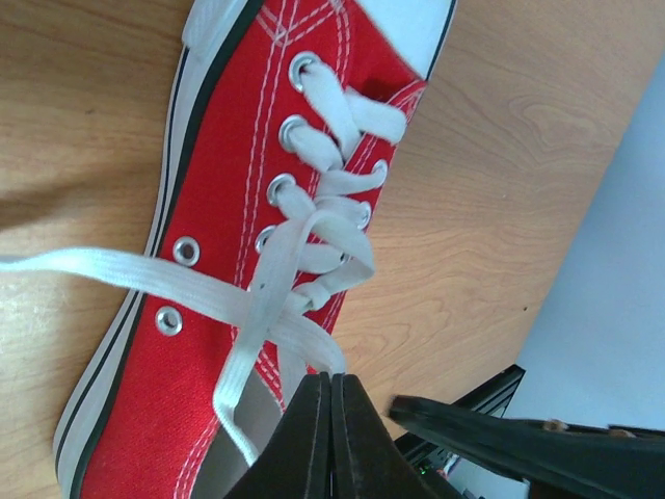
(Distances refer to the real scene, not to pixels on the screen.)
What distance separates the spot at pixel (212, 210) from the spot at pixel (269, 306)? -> About 3.0 cm.
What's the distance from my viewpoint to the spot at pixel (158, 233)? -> About 13.3 cm.
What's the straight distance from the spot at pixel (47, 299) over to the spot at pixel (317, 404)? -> About 10.4 cm.
